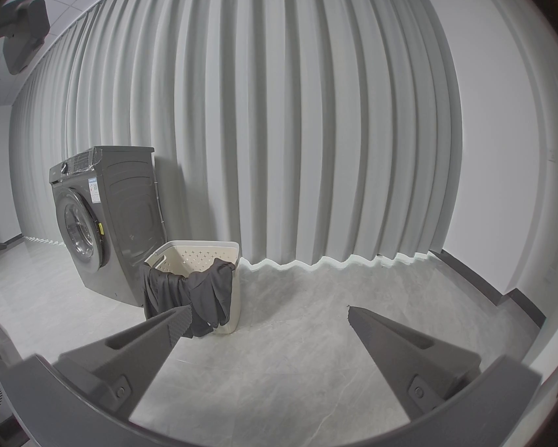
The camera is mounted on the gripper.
The distance between the camera and the point at column 357, row 265 comes out to one hundred nineteen centimetres.
The estimated depth of the point at column 377, row 210 from the camera is one hundred seven centimetres.
The distance between the camera and the point at column 343, row 119 comes out to ninety-one centimetres.
The segment joining the point at column 357, row 265 and the point at column 377, row 210 has a length of forty-two centimetres.
From where the picture was taken, the point at column 310, row 168 is about ninety-nine centimetres away.
From the viewpoint of this photo, the point at column 195, row 95 is eighty-three centimetres away.
Judging by eye, the point at column 290, row 253 is one hundred nineteen centimetres from the camera.
